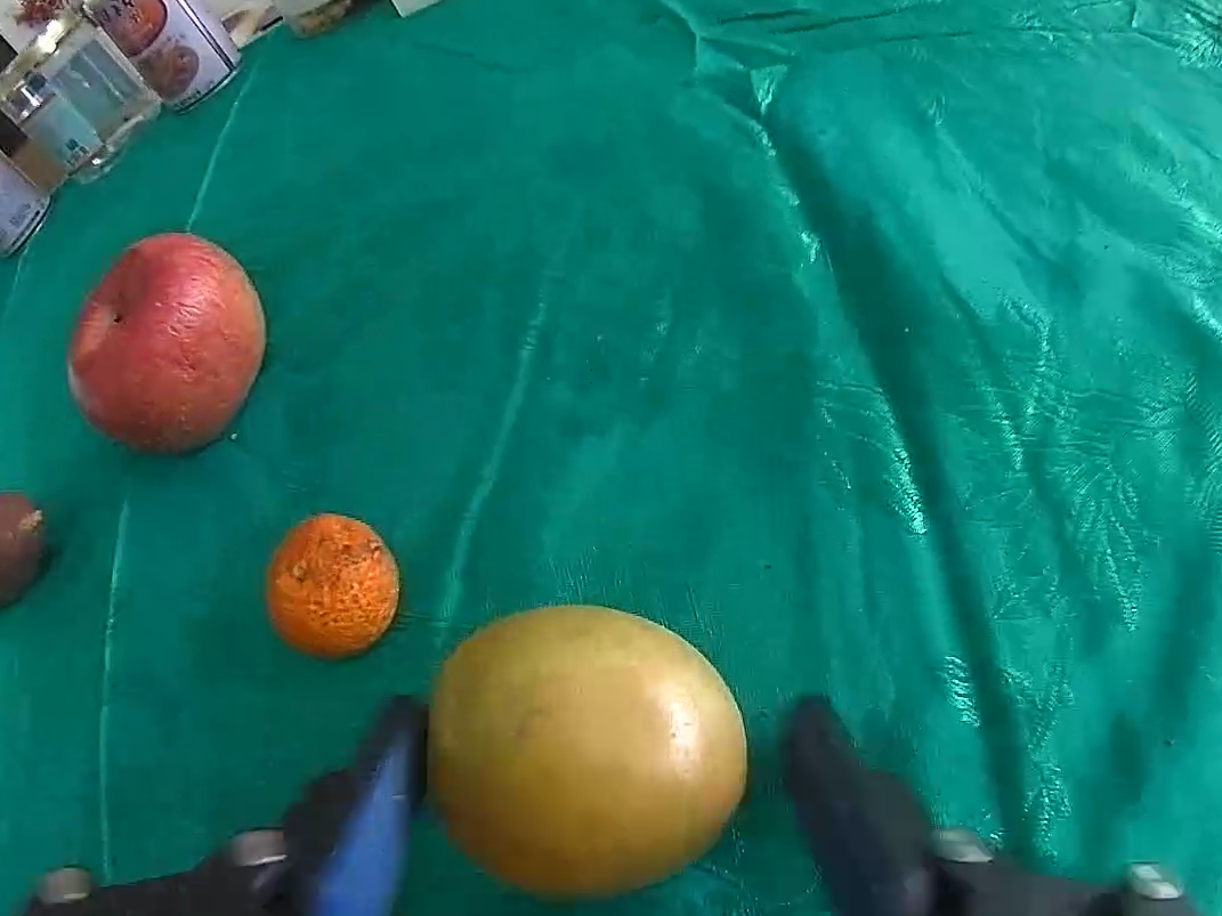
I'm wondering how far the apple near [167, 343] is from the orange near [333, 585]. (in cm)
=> 9.1 cm.
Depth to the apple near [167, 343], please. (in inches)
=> 6.4 in.
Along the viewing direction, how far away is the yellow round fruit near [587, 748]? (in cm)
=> 9.2 cm.
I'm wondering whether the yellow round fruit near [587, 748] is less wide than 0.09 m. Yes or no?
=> Yes.
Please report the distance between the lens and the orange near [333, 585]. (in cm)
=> 14.1 cm.
